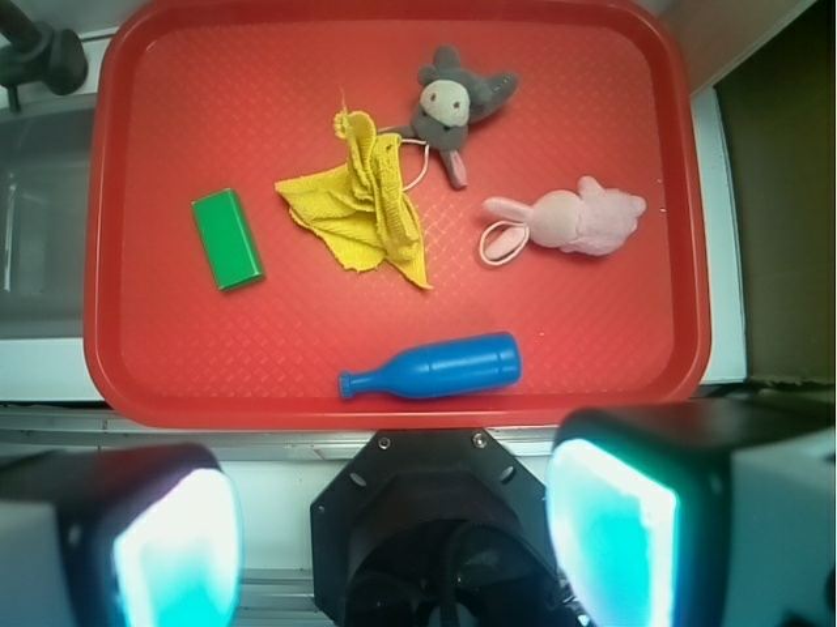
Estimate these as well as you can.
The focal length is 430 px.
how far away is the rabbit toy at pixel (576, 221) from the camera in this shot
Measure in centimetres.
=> 24.8 centimetres
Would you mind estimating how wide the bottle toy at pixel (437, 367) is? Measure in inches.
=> 1.2 inches
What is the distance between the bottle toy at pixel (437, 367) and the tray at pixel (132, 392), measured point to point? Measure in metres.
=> 0.193 metres
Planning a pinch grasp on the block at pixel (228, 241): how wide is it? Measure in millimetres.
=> 31 millimetres
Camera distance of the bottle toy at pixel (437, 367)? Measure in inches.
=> 9.8 inches
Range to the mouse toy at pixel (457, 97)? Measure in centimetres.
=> 25.2 centimetres
